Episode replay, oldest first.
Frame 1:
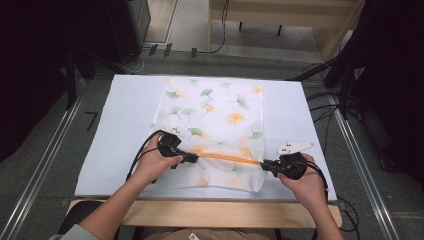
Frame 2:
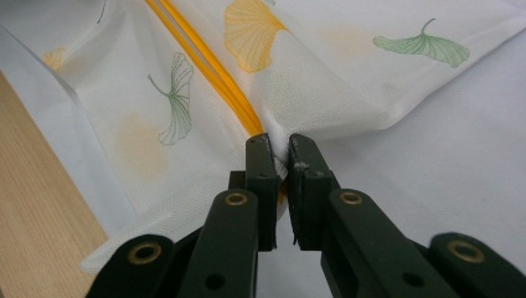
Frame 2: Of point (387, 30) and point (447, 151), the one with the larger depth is point (387, 30).
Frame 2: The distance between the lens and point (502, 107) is 16.2 cm.
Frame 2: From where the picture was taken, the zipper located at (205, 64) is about 14.6 cm away.
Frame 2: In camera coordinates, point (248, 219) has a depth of 6.4 cm.
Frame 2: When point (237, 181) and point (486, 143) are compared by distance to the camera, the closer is point (237, 181).
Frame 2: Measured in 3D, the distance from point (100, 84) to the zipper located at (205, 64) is 11.3 cm.
